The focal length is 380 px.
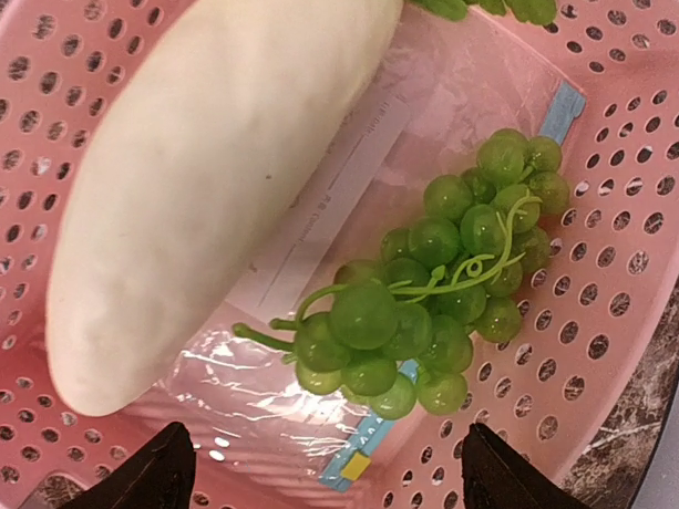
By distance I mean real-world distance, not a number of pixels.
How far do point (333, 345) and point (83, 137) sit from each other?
0.127 meters

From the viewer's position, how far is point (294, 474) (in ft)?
0.554

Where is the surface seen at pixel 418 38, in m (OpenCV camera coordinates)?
(0.037, -0.099, 0.153)

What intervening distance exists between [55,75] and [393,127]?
0.135 m

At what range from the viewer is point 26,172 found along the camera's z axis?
10.4cm

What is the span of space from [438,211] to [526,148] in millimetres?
47

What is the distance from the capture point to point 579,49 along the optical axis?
13.6 cm

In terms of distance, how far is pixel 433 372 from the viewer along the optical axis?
4.87 inches

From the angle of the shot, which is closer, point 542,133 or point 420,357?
point 420,357

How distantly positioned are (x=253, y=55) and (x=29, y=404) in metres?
0.175

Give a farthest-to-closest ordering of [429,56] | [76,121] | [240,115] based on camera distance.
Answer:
[429,56]
[76,121]
[240,115]

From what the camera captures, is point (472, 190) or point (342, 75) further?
point (472, 190)

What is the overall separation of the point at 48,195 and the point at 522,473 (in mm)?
183

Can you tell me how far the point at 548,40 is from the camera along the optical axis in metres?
0.143

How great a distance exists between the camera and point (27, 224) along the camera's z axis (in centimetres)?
11.7

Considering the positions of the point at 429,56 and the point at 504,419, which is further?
the point at 429,56

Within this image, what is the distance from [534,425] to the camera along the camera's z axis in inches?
4.29

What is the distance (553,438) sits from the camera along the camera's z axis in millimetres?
98

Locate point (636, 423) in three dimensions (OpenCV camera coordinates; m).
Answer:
(0.201, 0.113, 0.184)

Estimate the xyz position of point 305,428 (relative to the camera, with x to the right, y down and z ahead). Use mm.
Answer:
(-16, 82, 166)

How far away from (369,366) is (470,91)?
0.127 meters

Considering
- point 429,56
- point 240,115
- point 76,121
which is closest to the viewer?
point 240,115

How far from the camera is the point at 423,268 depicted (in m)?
0.129
